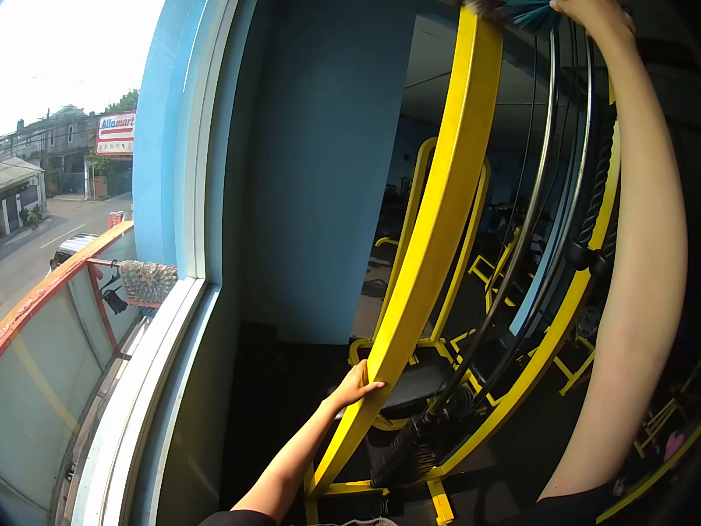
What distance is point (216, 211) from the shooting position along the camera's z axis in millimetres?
1059

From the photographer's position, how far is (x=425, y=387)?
1.335m

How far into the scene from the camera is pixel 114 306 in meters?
1.182

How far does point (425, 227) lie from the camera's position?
417 millimetres

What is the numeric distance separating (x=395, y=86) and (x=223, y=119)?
1.056 meters

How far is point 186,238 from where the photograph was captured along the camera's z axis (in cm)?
105.7

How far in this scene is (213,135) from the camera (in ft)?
2.951

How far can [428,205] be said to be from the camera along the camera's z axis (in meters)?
0.415

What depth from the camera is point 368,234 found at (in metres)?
1.880

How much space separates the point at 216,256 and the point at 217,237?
0.095 meters

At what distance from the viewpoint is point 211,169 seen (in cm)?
96.6

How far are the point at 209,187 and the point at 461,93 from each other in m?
1.019

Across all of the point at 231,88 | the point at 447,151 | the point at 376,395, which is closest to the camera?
the point at 447,151

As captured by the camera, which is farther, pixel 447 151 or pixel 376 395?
pixel 376 395

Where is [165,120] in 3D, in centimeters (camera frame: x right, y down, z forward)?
(-112.4, -87.4, 119.5)

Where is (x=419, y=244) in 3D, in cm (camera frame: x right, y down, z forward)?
(11.2, -2.9, 42.8)

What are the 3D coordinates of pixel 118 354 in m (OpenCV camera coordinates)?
(-1.660, 0.684, 1.333)

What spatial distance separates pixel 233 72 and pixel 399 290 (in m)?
1.054

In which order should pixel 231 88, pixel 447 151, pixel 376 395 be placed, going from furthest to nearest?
pixel 231 88
pixel 376 395
pixel 447 151

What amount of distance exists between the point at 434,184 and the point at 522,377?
81.6 cm

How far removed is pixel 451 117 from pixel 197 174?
3.292ft
